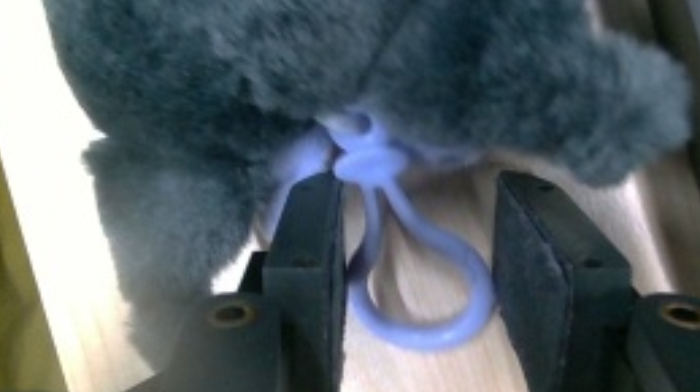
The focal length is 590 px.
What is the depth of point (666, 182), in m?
0.109
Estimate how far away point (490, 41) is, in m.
0.074
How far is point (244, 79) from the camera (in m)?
0.081
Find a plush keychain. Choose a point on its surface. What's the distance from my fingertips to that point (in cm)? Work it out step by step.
Where the fingertips would meet: pixel (415, 217), depth ≈ 11.2 cm
Plush keychain: pixel (301, 6), depth ≈ 7.4 cm
Forward = object depth − fingertip depth = 7.4 − 11.2 = -3.8 cm
Right of the fingertips ≈ -1.7 cm
Down from the fingertips ≈ -2.9 cm
Distance = √(forward² + right² + down²) = √((-3.8)² + (-1.7)² + (-2.9)²) = 5.1 cm
